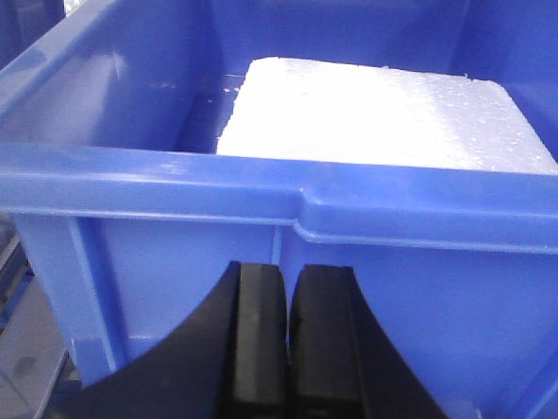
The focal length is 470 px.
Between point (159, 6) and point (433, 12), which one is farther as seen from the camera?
point (433, 12)

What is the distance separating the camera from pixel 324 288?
101mm

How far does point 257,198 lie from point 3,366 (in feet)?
0.683

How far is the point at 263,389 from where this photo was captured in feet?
0.257

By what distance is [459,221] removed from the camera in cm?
13.7

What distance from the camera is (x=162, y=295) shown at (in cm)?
20.0

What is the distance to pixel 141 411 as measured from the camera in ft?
0.202

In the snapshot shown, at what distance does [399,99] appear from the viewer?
1.353ft

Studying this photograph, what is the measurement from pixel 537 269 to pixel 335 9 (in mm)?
445

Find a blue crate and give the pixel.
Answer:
(363, 262)

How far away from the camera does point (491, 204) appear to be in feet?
0.453

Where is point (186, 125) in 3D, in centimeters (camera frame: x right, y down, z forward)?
(-9.6, -8.7, 48.1)

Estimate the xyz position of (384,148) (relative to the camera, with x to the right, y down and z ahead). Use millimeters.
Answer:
(78, -45, 343)

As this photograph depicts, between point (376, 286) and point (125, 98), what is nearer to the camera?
point (376, 286)

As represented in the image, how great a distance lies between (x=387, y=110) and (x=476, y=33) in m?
0.213

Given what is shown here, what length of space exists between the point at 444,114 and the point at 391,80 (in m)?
0.068

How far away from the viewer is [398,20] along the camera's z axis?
21.59 inches

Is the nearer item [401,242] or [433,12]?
[401,242]
